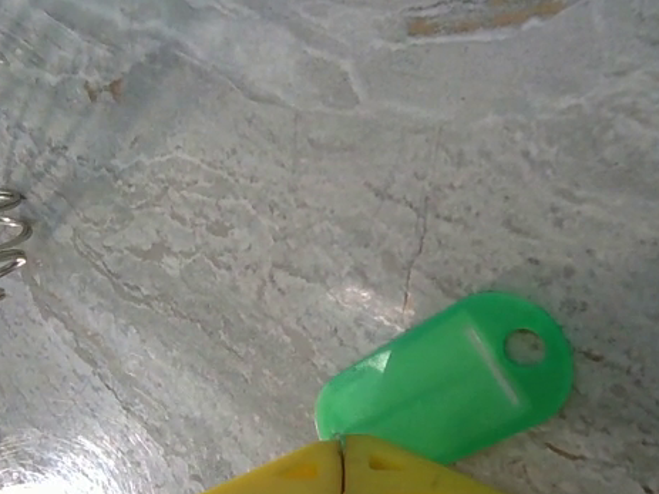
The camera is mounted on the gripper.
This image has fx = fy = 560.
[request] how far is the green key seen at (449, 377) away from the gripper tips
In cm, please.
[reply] 2.4 centimetres
